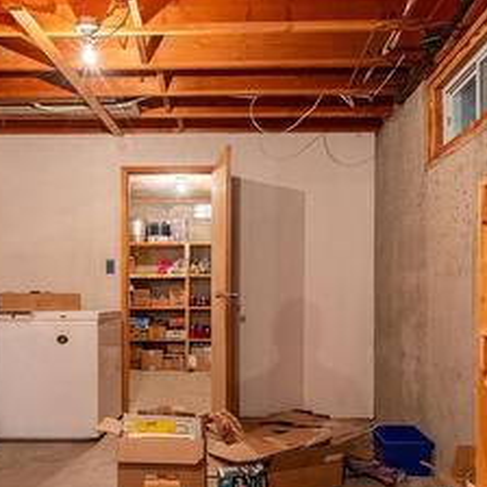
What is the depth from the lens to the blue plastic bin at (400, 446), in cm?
274.2
